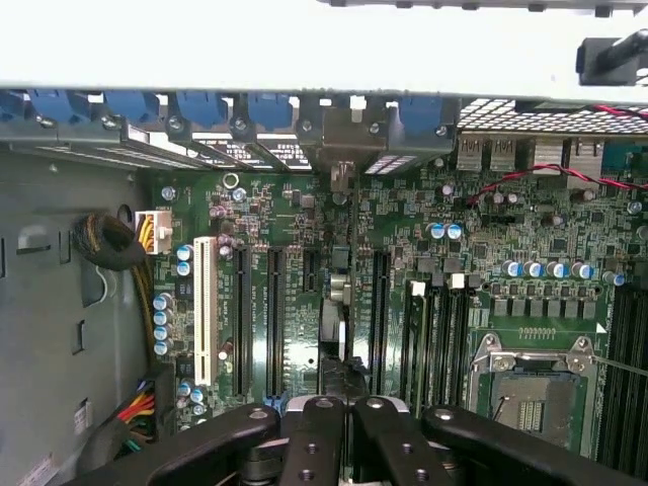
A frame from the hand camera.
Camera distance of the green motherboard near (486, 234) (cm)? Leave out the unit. 23.2
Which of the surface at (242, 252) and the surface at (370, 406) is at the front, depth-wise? surface at (370, 406)
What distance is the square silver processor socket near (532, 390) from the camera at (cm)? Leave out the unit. 23.8
